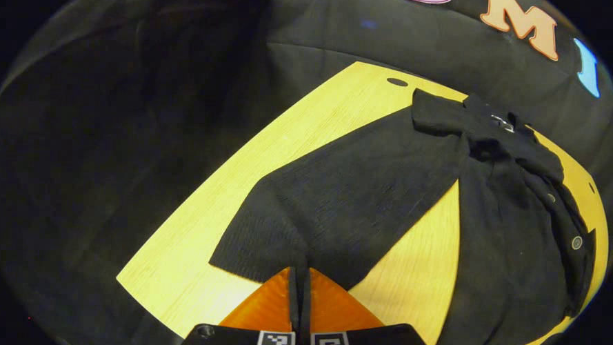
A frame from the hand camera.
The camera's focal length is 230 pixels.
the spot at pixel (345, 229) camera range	158 mm
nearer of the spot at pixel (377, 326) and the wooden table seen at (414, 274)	the spot at pixel (377, 326)
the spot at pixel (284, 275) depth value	118 mm
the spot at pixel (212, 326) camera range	59 mm
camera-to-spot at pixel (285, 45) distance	702 mm
